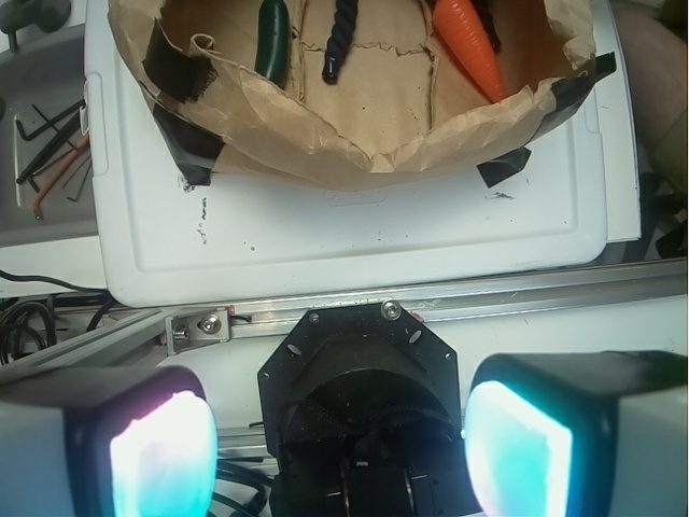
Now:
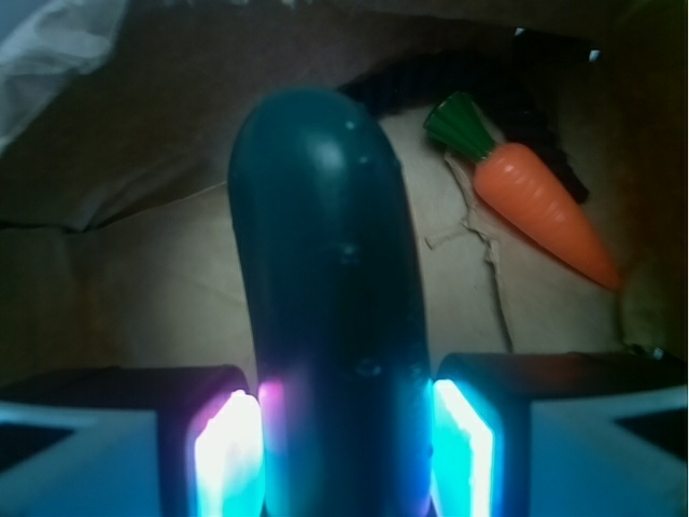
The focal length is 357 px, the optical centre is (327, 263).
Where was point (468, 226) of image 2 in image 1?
[424, 46]
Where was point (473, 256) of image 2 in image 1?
[422, 68]
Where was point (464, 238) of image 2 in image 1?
[420, 55]
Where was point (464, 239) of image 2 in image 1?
[420, 55]
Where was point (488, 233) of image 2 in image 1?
[435, 52]
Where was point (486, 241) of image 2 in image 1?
[432, 58]
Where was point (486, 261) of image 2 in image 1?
[429, 72]
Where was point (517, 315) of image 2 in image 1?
[438, 108]
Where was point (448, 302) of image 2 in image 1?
[402, 90]
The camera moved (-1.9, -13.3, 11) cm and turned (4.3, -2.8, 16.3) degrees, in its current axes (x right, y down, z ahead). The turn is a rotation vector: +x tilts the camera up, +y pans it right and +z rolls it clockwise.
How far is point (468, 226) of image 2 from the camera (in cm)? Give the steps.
Same point in image 1: (424, 46)
Lens distortion: too large to triangulate
Depth by eye ≈ 13.8 cm
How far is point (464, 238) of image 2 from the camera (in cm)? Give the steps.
Same point in image 1: (420, 55)
Lens distortion: too large to triangulate
Depth by eye ≈ 14.2 cm
